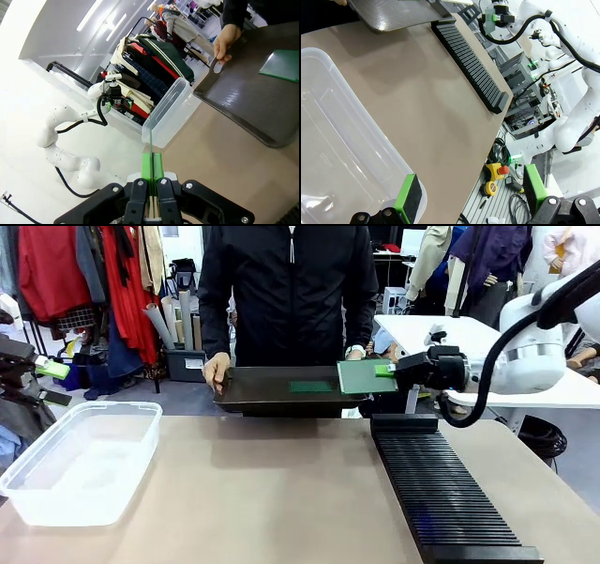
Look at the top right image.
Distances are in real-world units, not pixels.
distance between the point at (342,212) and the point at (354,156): 0.114 m
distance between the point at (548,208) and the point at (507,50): 2.881 m
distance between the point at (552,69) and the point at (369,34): 2.524 m
